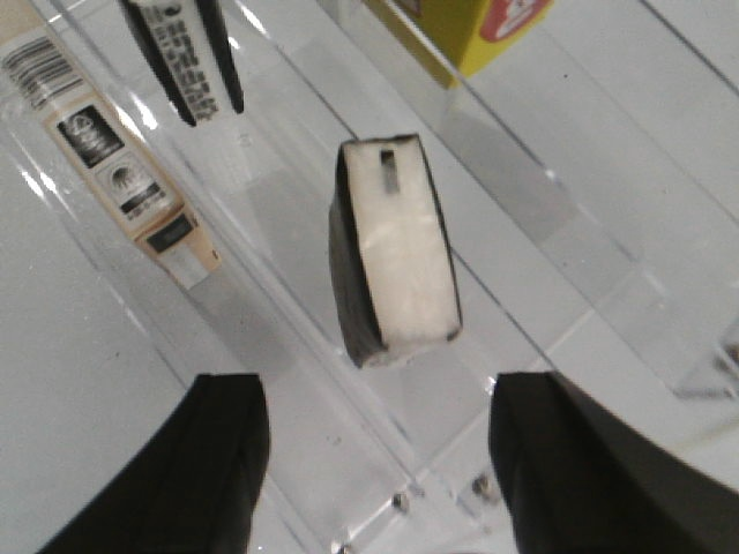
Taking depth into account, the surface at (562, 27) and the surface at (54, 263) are 0.315 m apart.
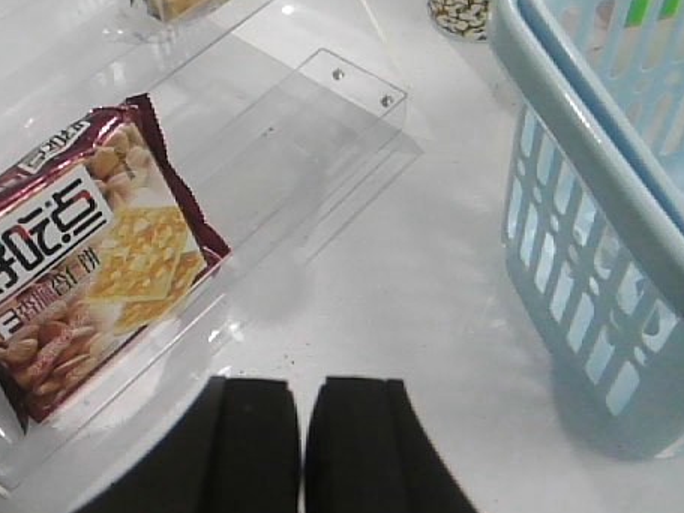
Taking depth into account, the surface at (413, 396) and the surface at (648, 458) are 0.122 m apart.
